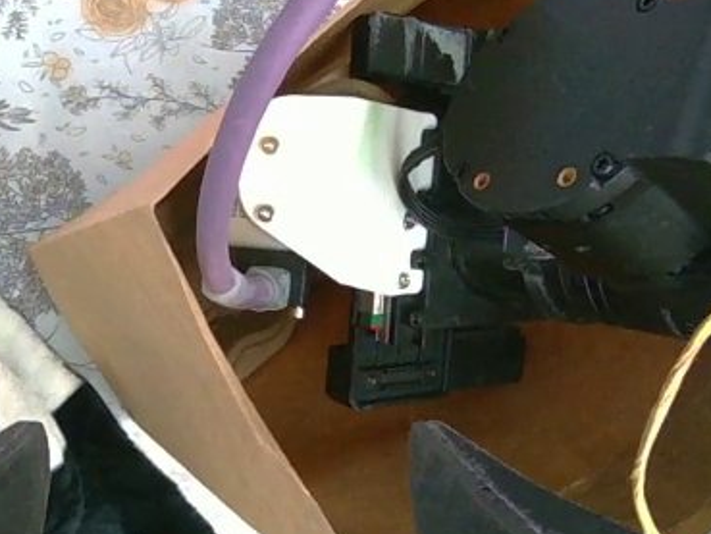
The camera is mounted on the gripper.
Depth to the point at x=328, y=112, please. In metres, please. Roughly 0.244 m
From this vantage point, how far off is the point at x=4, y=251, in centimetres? Roughly 46.2 cm
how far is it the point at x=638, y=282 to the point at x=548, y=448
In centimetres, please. Roughly 12.7 cm
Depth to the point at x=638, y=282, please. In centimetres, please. Roughly 22.0 cm
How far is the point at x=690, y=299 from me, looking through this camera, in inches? Roughly 8.9 in
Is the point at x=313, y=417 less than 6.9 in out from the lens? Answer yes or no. No
